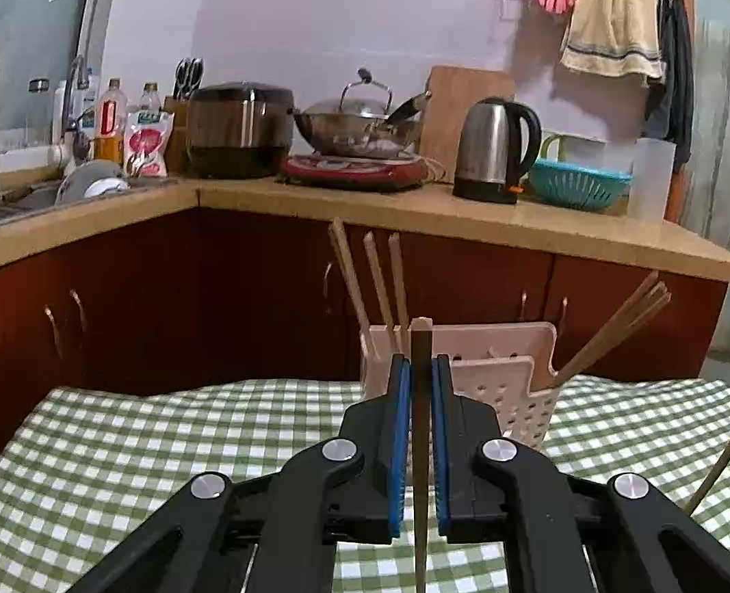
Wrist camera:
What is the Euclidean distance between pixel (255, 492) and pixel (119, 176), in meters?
Looks like 0.942 meters.
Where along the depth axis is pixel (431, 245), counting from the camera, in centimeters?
Estimated at 72.6 centimeters.
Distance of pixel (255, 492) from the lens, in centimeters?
Looks like 7.3 centimeters.
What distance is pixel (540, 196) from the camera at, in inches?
Depth: 38.3 inches.
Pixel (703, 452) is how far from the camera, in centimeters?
I'd say 37.3 centimeters.
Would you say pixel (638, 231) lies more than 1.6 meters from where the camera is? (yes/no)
no
